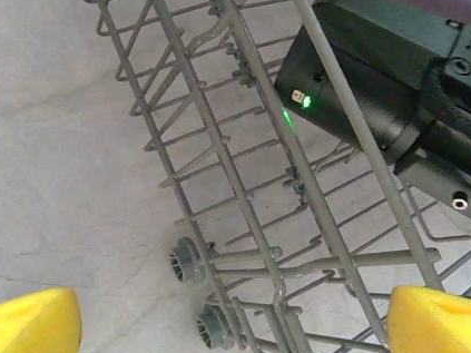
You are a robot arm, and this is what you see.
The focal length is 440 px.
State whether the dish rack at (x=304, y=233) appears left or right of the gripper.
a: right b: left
a
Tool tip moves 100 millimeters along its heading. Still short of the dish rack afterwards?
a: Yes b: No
a
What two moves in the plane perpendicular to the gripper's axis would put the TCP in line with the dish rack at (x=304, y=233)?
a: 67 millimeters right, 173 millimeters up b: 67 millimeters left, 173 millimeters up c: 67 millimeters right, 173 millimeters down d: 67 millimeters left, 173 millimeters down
c
